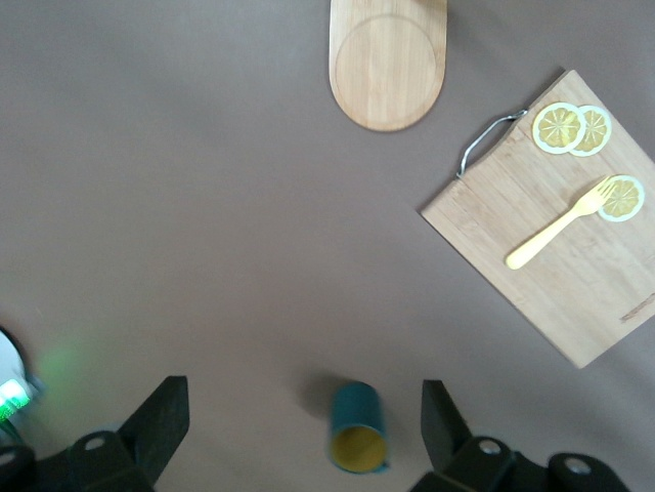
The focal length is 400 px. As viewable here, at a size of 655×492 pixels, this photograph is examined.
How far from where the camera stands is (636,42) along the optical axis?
0.46 meters

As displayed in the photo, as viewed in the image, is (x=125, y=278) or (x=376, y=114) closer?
(x=376, y=114)

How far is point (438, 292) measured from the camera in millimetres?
557

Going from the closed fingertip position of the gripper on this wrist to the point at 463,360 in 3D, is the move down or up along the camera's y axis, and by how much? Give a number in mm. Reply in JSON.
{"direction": "down", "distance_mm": 100}

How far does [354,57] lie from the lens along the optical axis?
18.47 inches

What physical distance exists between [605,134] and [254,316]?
1.676 ft

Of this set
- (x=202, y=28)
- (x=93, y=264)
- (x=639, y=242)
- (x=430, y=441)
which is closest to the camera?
(x=430, y=441)

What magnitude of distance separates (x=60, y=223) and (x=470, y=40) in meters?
0.59

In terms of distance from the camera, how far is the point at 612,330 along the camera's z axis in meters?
0.55

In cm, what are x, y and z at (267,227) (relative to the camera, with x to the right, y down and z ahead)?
(-8.6, -3.2, 54.1)

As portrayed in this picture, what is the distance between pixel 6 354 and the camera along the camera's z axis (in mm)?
605

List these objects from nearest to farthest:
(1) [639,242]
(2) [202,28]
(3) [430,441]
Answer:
(3) [430,441] < (2) [202,28] < (1) [639,242]

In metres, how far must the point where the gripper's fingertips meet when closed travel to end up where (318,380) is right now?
0.46

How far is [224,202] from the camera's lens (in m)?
0.53

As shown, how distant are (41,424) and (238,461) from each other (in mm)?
332

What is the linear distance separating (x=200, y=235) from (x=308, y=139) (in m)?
0.20

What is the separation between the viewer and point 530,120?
1.551ft

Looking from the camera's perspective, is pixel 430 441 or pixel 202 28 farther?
pixel 202 28

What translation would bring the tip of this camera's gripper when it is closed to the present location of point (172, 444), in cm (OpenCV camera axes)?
(-4.5, 0.5, -2.7)

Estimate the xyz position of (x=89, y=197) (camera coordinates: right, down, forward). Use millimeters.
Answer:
(-331, -73, 540)

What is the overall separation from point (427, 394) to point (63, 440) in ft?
2.48

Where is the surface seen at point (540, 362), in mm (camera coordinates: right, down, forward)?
(309, 165, 580)

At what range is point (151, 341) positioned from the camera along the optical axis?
23.57 inches

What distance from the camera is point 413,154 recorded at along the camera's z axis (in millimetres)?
506

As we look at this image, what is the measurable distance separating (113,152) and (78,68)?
0.11 meters

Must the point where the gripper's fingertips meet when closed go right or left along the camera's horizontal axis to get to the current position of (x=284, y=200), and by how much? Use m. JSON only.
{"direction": "left", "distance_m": 0.052}

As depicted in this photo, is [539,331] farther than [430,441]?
Yes
